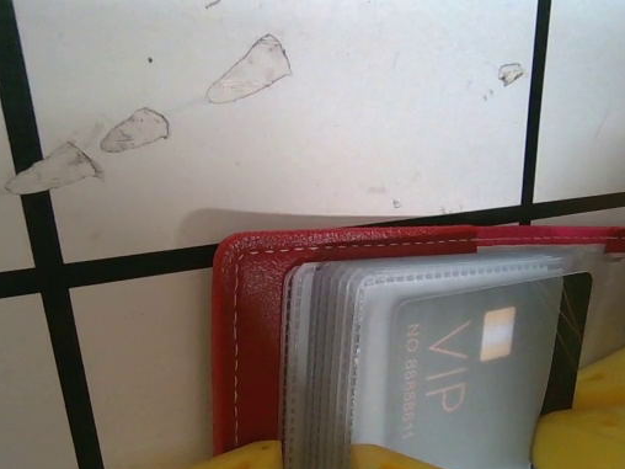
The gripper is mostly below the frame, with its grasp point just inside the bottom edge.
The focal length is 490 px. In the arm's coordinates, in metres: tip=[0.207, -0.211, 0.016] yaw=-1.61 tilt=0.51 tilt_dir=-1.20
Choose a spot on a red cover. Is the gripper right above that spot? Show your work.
Red cover: at (252, 264)
Spot straight below the gripper: (312, 461)
Gap right in the image ≈ -0.010 m
Gap up in the image ≈ 0.040 m
Image right, in the arm's axes = (cos(yaw), sin(yaw)) = (cos(-1.61), sin(-1.61)) = (-0.039, -0.999)
Image up, in the arm's axes = (-sin(yaw), cos(yaw)) = (0.999, -0.039)
Move = gap right · image right + gap up · image up = -0.010 · (-0.039, -0.999) + 0.040 · (0.999, -0.039) = (0.040, 0.008) m
New position = tip + move = (0.207, -0.211) + (0.040, 0.008) = (0.247, -0.203) m
Distance to move = √(0.040² + 0.008²) = 0.041 m
Lined up (within 0.02 m)? 0.041 ≥ 0.02, so no
